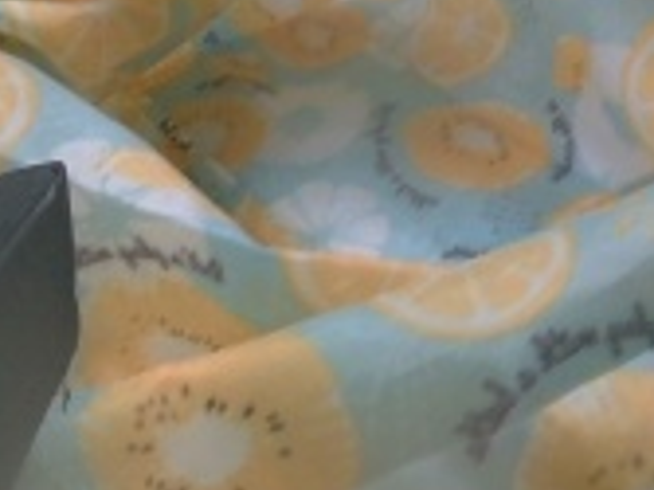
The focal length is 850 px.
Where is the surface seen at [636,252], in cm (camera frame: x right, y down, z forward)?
(4.5, 0.1, 12.5)

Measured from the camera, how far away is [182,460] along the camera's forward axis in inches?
4.53

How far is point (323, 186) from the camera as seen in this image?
24.7 cm

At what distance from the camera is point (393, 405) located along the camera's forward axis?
116 mm

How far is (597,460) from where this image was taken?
0.117 meters

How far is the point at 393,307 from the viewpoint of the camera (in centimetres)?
12.1

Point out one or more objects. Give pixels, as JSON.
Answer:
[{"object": "fruit-print bag", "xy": [428, 139]}]

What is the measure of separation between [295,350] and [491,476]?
0.031 metres

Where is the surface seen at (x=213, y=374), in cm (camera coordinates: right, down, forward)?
(-1.5, 1.7, 11.6)

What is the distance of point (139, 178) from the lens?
0.163 m

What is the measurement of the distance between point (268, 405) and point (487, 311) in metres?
0.032

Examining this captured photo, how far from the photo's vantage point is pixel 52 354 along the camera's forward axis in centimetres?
9.1

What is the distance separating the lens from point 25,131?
6.51 inches

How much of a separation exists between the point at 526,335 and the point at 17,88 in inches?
4.47

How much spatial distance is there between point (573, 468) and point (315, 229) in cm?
13.2
